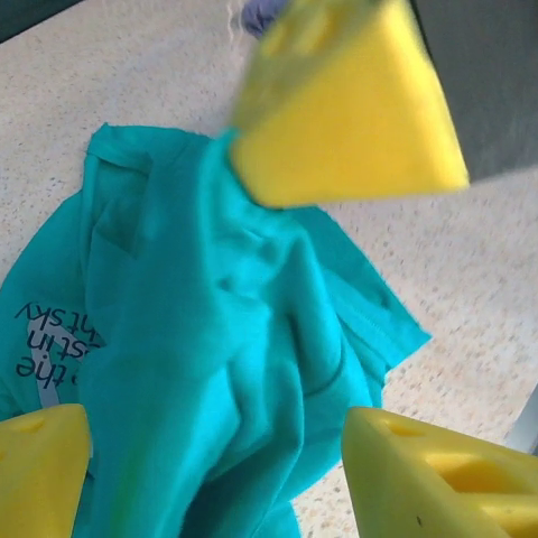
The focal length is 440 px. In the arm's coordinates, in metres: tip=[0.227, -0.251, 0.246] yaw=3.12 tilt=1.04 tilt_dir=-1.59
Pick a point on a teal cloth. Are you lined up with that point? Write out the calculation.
Teal cloth: pixel (216, 327)
Where the gripper would land if lowered vertically: (218, 508)
Error right in the picture ≈ 0.001 m
Error up in the picture ≈ 0.016 m
Picture right, in the arm's axes = (cos(yaw), sin(yaw)) = (cos(3.12), sin(3.12)) = (-1.000, 0.022)
Picture up, in the arm's axes = (-sin(yaw), cos(yaw)) = (-0.022, -1.000)
Move = error right × picture right + error up × picture up = 0.001 × (-1.000, 0.022) + 0.016 × (-0.022, -1.000) = (-0.001, -0.016) m
Target = tip + move = (0.227, -0.251) + (-0.001, -0.016) = (0.226, -0.267) m
Length of the move = √((-0.001)² + (-0.016)²) = 0.016 m
Lined up (within 0.02 m)? 0.016 < 0.02, so yes
